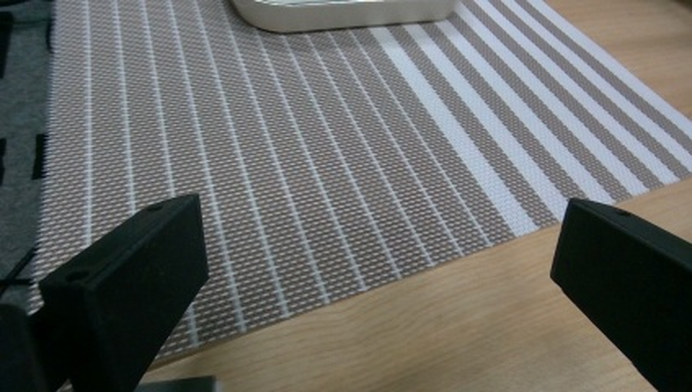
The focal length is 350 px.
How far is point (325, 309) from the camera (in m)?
0.11
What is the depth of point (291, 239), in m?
0.12
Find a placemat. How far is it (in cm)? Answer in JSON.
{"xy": [312, 155], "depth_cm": 14.2}
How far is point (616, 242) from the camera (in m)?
0.07
